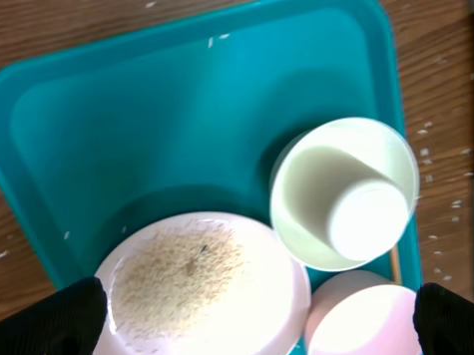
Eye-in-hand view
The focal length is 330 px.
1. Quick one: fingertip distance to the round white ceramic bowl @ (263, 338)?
24.0 centimetres.
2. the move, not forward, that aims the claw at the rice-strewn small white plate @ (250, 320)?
Left by 1.0 centimetres and down by 17.6 centimetres.
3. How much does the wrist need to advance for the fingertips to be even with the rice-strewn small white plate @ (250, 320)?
14.1 centimetres.
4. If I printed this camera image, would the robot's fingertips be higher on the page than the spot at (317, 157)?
No.
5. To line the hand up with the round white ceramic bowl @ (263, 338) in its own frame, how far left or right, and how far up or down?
Right by 0.3 centimetres and down by 19.7 centimetres.
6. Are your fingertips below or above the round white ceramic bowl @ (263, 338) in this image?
Above.
